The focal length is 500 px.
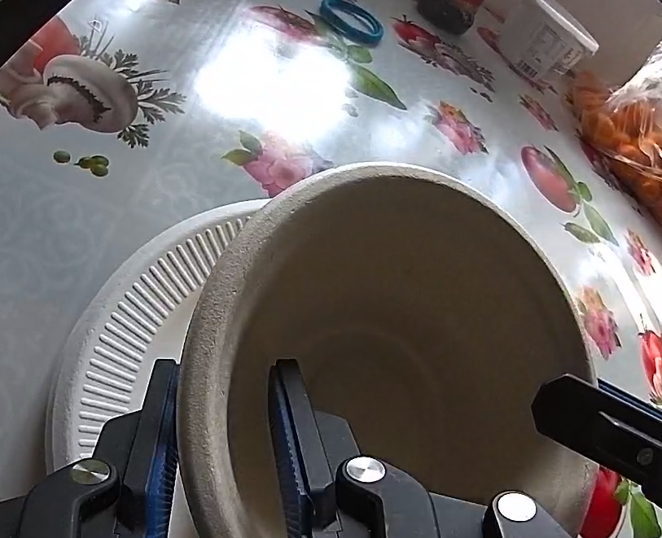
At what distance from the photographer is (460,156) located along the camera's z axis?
13.30 inches

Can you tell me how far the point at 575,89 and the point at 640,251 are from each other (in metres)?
0.243

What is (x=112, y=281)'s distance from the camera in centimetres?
15.4

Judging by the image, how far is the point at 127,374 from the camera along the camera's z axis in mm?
141

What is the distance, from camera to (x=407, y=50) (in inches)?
15.76

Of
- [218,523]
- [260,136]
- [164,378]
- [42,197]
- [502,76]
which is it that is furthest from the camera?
[502,76]

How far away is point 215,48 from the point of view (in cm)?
27.7

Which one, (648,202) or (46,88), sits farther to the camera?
(648,202)

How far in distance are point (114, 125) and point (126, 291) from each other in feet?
0.334

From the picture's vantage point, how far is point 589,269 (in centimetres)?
35.5

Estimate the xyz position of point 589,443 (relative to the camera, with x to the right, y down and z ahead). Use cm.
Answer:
(7.6, 4.9, 12.4)

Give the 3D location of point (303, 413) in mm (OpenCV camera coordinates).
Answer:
(-5, 29, 98)

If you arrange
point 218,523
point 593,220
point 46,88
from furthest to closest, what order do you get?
point 593,220 > point 46,88 > point 218,523

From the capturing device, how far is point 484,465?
6.21 inches

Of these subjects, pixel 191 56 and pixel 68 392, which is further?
pixel 191 56

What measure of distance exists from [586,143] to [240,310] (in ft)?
1.780

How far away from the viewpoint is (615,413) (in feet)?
0.400

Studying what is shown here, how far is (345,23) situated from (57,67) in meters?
0.231

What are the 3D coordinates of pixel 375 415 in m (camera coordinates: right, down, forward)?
(0.016, 0.049, 0.165)

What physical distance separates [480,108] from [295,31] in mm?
173

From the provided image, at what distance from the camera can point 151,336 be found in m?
0.152

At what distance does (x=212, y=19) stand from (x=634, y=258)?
16.48 inches

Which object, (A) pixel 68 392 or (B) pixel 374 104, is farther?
(B) pixel 374 104
